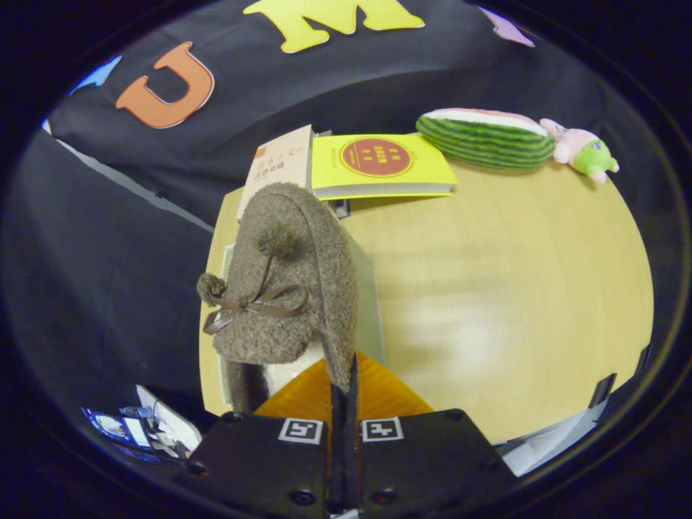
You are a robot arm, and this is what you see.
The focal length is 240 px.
In this image, the depth of the beige book at <279, 164> is roughly 18.5 in.
In this image, the depth of the watermelon plush at <486, 137> is roughly 12.4 in.
In this image, the depth of the yellow book at <382, 164> is roughly 16.1 in.
In this image, the depth of pixel <328, 125> is roughly 22.0 in.
In this image, the depth of pixel <372, 192> is roughly 16.0 in.
In this image, the depth of pixel <417, 157> is roughly 16.7 in.
The camera is separated from pixel <365, 211> by 19.2 in.
